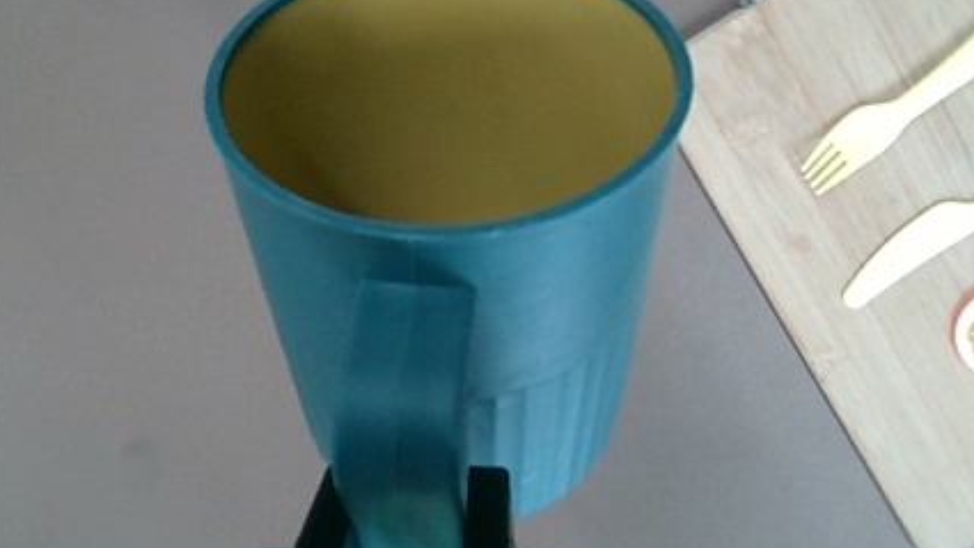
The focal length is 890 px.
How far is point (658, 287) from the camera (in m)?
0.491
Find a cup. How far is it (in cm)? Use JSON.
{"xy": [445, 124], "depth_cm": 19.0}
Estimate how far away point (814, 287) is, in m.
0.471
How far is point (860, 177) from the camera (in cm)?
45.7
